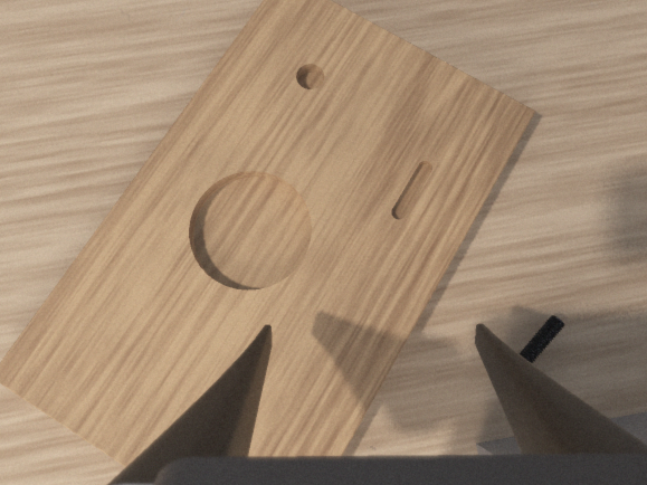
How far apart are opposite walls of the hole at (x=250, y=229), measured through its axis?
4 centimeters
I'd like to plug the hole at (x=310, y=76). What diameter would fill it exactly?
1 centimeter
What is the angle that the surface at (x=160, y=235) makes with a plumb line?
90 deg
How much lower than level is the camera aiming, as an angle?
78 deg
